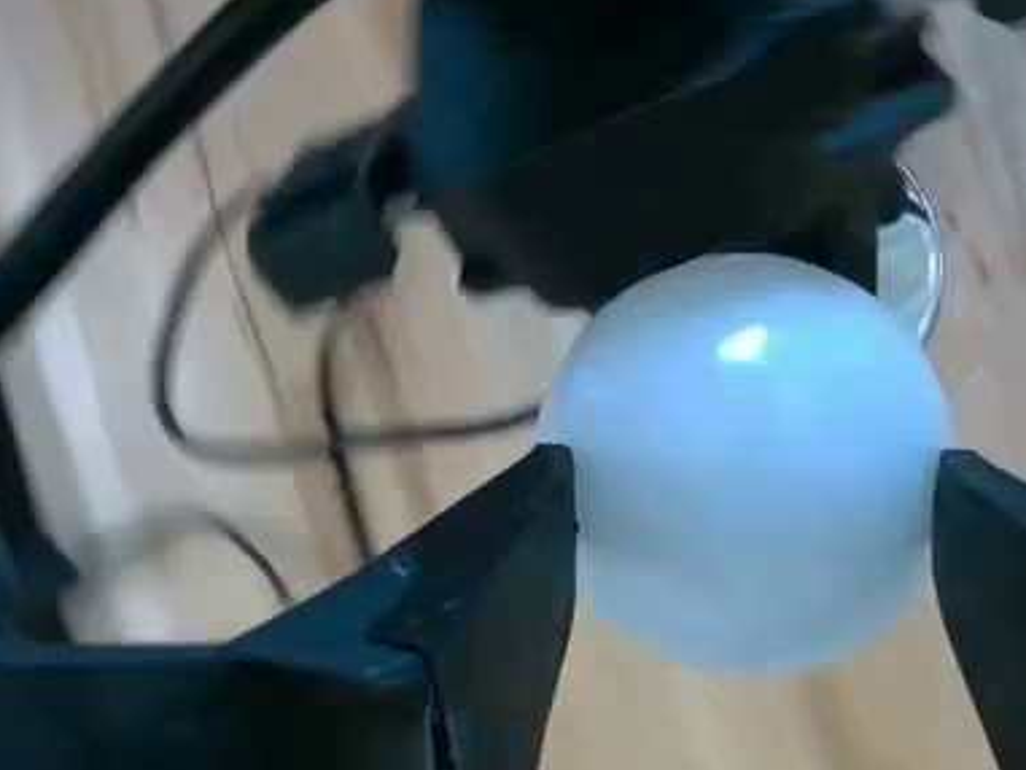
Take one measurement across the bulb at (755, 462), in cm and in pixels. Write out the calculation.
Real size ≈ 5.4 cm
Endpoints: (699, 259), (812, 667)
Size in the image = sqrt((812 - 699)^2 + (667 - 259)^2) = 423 px
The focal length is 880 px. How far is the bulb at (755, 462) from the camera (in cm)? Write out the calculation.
Depth = focal length * real size / size in the image = 880 * 5.4 / 423 = 11.2 cm
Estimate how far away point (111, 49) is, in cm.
34.6
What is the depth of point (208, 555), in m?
0.340
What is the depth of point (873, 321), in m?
0.109
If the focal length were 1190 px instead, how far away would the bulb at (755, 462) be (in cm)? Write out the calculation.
Depth = focal length * real size / size in the image = 1190 * 5.4 / 423 = 15.2 cm
